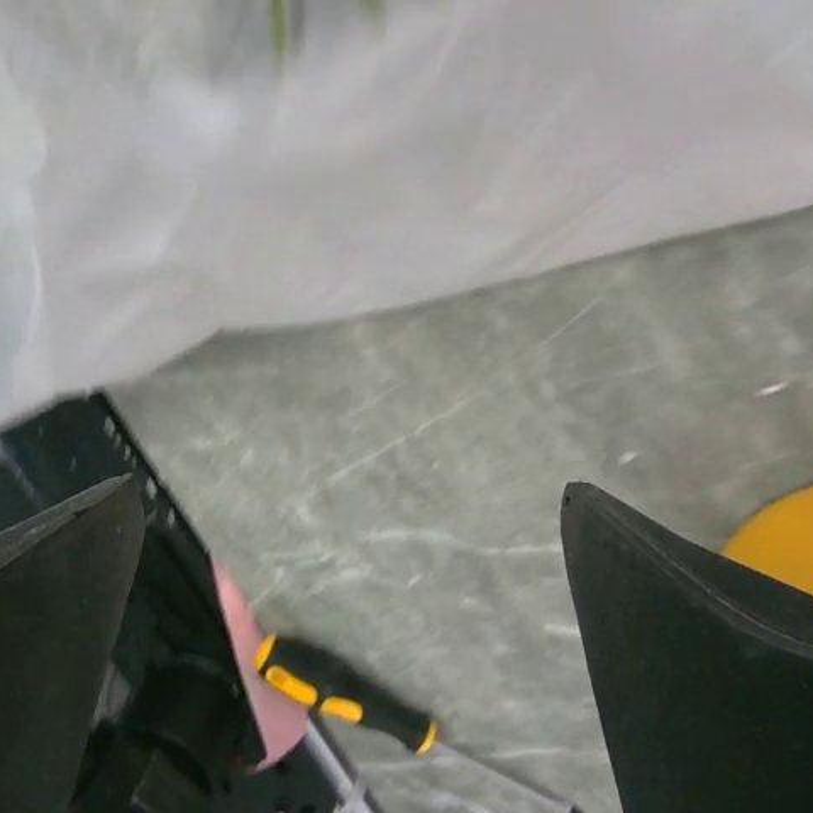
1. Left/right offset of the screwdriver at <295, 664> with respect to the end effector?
3.6 cm left
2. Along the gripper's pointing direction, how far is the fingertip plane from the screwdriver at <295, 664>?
approx. 5.8 cm
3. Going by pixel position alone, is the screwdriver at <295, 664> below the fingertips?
yes
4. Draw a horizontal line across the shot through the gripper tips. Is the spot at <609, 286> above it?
yes
